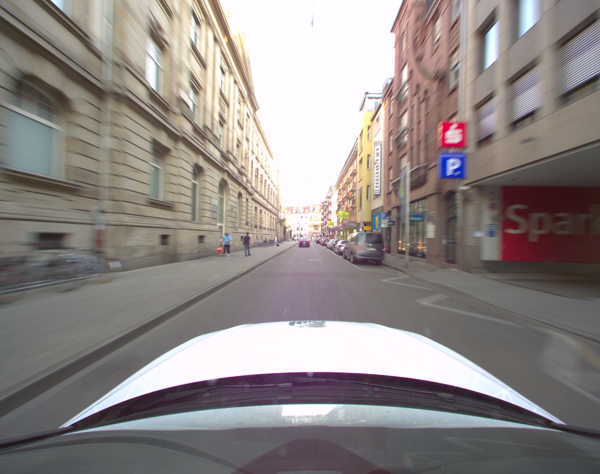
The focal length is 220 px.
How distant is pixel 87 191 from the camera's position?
25.6ft

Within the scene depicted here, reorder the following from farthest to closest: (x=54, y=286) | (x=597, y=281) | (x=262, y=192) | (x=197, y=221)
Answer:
(x=262, y=192)
(x=197, y=221)
(x=597, y=281)
(x=54, y=286)

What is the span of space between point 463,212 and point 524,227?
99.9 inches

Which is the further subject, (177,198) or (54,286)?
(177,198)

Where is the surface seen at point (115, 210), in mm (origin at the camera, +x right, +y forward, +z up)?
(-7041, 8378, 939)

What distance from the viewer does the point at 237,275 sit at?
8.51 metres

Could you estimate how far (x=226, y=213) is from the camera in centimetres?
1937

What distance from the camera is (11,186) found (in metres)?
5.81

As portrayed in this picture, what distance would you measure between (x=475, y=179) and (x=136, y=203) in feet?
48.4

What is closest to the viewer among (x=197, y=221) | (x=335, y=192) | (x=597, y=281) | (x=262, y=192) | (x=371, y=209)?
(x=597, y=281)

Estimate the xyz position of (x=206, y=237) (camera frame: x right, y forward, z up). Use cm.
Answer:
(-628, 1440, -13)

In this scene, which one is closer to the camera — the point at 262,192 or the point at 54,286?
the point at 54,286

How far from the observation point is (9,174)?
5599mm

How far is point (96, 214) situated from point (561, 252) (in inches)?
765

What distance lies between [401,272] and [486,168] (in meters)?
5.70

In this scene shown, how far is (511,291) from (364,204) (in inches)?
820

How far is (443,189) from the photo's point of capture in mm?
12736

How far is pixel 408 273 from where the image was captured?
10.7 m

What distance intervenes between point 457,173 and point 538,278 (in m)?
5.38

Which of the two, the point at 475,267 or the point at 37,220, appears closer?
the point at 37,220

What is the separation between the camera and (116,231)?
8140 millimetres

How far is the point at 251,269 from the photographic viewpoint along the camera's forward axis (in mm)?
10646

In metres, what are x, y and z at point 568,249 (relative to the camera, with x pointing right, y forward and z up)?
(12.18, 10.37, -0.63)
